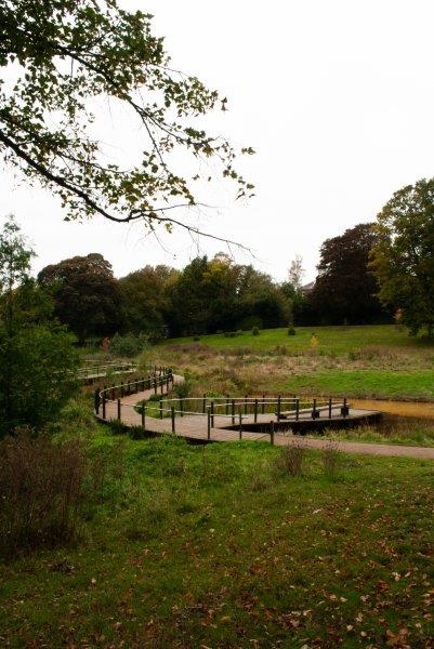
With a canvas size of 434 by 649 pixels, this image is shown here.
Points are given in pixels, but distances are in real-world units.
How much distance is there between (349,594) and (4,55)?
6.80m

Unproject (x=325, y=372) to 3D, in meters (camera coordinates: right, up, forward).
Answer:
(7.18, -3.19, 33.97)

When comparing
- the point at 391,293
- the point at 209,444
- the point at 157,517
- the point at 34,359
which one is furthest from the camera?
the point at 391,293

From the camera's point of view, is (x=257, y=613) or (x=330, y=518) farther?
(x=330, y=518)

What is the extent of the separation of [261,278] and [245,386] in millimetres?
38388

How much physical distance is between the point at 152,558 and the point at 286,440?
835 centimetres

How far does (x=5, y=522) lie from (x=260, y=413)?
14.1 m

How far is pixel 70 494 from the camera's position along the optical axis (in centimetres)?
752

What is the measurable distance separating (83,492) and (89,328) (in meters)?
47.3

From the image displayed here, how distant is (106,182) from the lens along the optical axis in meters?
6.46

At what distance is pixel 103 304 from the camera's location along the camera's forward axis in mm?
53188

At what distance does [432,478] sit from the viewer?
9508 mm

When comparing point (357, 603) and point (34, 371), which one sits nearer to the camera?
point (357, 603)

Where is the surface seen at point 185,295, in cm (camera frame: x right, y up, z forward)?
(-412, 376, 6719)

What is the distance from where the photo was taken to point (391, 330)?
171 ft

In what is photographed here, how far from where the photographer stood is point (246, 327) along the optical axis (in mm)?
65000

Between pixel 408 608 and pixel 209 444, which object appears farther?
pixel 209 444

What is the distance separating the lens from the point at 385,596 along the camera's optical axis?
5113 mm

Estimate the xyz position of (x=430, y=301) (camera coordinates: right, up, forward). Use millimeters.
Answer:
(17692, 1931, 42500)

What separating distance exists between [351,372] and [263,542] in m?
27.6

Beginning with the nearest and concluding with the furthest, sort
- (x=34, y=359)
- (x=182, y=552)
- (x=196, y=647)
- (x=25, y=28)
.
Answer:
(x=196, y=647) → (x=25, y=28) → (x=182, y=552) → (x=34, y=359)

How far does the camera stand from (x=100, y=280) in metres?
54.1

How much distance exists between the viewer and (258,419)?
724 inches
